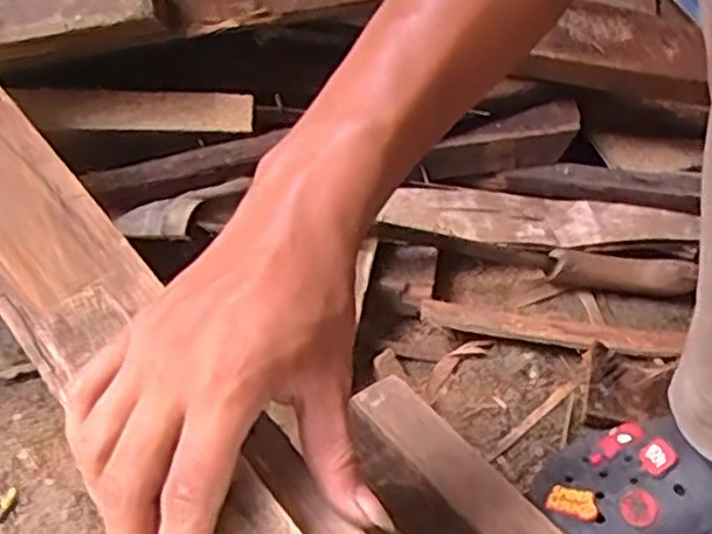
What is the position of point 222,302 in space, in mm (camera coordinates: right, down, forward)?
(-49, 13, 293)

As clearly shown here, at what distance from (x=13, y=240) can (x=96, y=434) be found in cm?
14.6

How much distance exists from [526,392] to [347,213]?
1.120 ft

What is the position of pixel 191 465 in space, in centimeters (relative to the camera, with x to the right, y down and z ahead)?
(-5.6, 6.9, 27.8)

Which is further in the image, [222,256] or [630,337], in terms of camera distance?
[630,337]

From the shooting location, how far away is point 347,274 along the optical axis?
314mm

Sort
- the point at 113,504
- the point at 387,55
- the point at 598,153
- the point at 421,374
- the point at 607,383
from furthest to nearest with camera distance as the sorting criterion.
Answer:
the point at 598,153
the point at 421,374
the point at 607,383
the point at 387,55
the point at 113,504

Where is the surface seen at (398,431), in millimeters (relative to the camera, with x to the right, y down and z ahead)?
(28, 103, 487)

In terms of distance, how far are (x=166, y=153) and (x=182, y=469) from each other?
15.38 inches

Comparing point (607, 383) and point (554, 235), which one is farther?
point (554, 235)

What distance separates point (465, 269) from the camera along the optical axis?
677mm

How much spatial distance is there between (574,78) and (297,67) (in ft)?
0.889

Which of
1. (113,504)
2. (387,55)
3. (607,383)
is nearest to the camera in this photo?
(113,504)

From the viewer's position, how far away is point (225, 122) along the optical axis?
0.631 metres

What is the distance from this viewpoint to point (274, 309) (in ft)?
0.966

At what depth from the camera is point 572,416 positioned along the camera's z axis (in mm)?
584

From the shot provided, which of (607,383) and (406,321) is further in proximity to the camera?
(406,321)

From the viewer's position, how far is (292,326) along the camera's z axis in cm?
29.4

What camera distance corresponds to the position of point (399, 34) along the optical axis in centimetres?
34.4

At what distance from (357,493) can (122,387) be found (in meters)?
0.099

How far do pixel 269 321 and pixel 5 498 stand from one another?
1.174 feet

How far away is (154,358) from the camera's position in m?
0.297

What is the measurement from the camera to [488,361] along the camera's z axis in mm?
618
